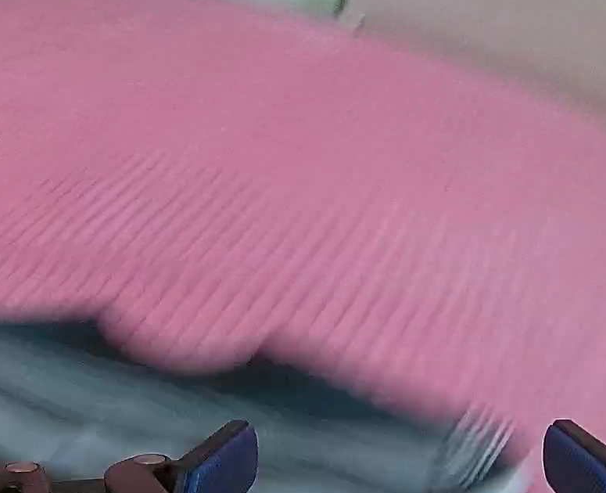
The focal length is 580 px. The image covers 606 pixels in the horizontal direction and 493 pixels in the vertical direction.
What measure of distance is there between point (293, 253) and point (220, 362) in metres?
0.143

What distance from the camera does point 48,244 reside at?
20.64 inches

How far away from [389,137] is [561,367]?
0.381m

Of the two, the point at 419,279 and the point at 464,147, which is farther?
the point at 464,147

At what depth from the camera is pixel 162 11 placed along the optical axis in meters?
1.013

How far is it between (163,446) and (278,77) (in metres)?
0.597

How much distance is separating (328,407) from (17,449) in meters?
0.233

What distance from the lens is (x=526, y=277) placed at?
1.805 feet

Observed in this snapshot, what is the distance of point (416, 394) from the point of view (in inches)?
17.00

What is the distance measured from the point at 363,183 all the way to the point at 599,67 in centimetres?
50.2

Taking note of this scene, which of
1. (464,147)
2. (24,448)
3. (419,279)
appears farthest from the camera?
(464,147)

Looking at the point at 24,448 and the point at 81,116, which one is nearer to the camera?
the point at 24,448

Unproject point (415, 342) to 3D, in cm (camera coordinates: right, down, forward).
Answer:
(9.3, 8.0, 47.5)

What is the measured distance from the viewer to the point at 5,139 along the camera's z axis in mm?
659

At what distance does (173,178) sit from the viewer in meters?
0.620

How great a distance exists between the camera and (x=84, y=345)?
1.437 ft

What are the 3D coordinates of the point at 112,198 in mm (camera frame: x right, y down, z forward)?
(-198, -51, 584)

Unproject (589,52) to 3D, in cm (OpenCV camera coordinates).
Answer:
(45.0, -32.4, 82.4)

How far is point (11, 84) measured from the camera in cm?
77.2

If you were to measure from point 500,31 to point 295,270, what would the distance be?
1.976 ft

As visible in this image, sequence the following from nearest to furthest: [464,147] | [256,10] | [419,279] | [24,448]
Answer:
[24,448]
[419,279]
[464,147]
[256,10]

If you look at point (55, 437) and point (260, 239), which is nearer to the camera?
point (55, 437)

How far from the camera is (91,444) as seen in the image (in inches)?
14.69
